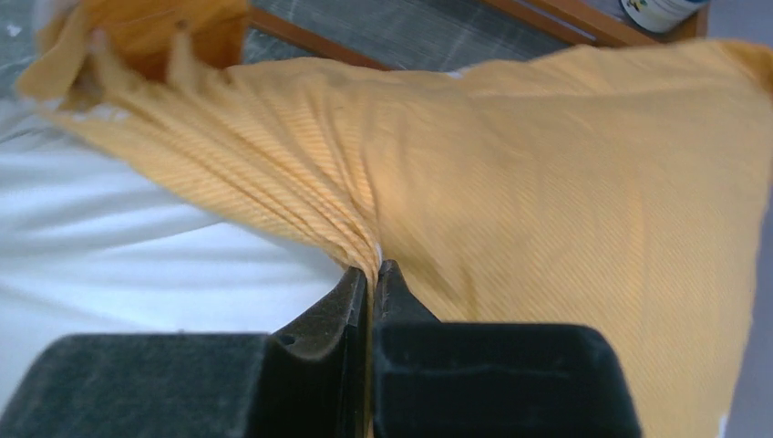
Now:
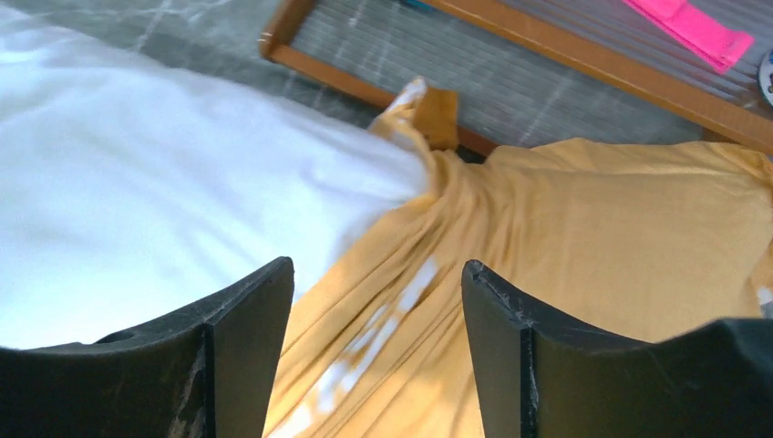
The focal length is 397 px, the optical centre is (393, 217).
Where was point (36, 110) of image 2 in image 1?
out of view
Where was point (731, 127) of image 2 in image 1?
[604, 33]
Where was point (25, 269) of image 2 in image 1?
out of view
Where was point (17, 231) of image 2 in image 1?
out of view
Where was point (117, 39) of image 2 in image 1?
out of view
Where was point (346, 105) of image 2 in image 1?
[259, 45]
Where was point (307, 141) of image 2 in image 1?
out of view
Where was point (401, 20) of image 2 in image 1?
out of view
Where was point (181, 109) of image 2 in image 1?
out of view
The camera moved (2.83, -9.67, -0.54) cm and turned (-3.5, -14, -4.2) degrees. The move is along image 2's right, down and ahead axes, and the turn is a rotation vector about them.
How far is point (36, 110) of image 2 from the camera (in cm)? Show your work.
Same point in image 1: out of view, so can't triangulate
Estimated depth ~ 20.8 cm
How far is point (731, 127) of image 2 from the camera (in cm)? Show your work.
Same point in image 1: (604, 33)
Lens distortion: small
With the camera's turn undone = (604, 33) rotated by (3.5, 14, 4.2) degrees = (780, -14)
Disparity in y = -14 - 127 = -141 px
Pixels from centre = -14 - 217 = -231 px
Depth = (focal length * move down - pixels from centre * move ahead) / disparity = (397 * (-9.67) - (-231) * (-0.54)) / (-141) = (-3838.99 - 124.74) / (-141) = -3963.73 / (-141) = 28.1 cm
